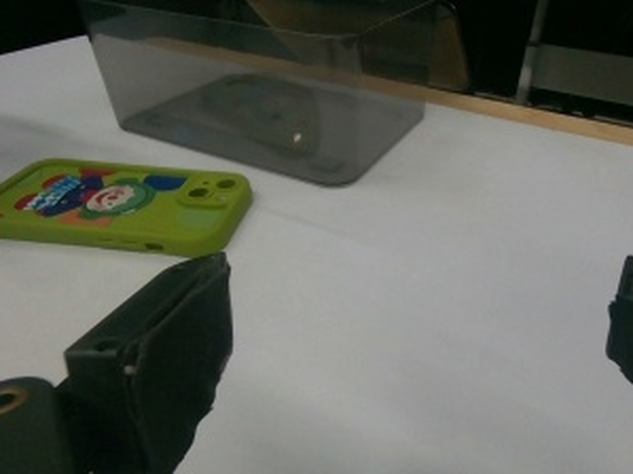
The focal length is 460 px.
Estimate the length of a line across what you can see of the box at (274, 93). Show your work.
Physical size ≈ 24.2 cm
Edges: (109, 93), (418, 93)
Size in the image = 418 - 109 = 309 px
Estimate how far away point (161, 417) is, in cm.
6.7
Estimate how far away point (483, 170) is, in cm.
34.6
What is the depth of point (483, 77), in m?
1.682
